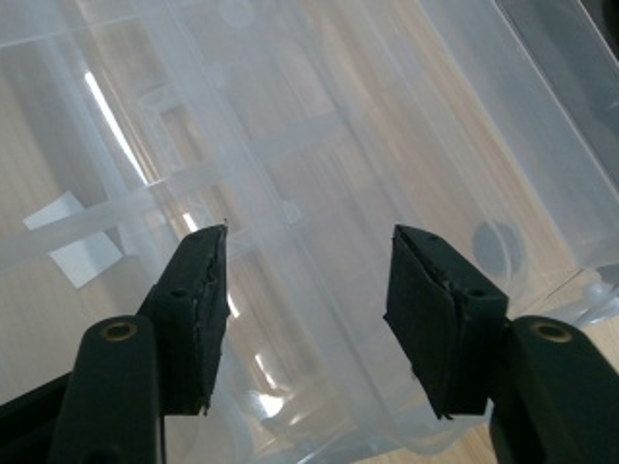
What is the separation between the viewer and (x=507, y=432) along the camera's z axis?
71 millimetres

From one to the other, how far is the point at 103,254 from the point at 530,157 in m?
0.368

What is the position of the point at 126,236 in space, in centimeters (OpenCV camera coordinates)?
(-11.3, 0.3, 24.9)

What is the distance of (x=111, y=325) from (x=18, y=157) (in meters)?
0.229

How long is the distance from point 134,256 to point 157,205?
3.5 centimetres

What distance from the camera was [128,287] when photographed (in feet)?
0.797

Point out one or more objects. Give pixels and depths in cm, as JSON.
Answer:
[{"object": "paper slip", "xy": [89, 260], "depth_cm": 23.8}, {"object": "lid", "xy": [300, 145], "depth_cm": 31.1}]

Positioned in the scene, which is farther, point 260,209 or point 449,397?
point 260,209

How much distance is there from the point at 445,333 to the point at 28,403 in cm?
7.1

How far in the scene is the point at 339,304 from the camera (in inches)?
11.48

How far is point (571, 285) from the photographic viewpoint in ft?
1.231

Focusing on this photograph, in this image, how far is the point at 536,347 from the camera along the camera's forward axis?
2.68 inches

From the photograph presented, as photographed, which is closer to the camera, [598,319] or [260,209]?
[260,209]

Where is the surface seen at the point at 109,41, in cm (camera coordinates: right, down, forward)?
(-13.9, -13.3, 27.9)

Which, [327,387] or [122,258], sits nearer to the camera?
[122,258]

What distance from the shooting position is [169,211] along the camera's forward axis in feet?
0.862

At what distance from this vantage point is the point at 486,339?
76 millimetres

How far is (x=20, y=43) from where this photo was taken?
0.847 feet
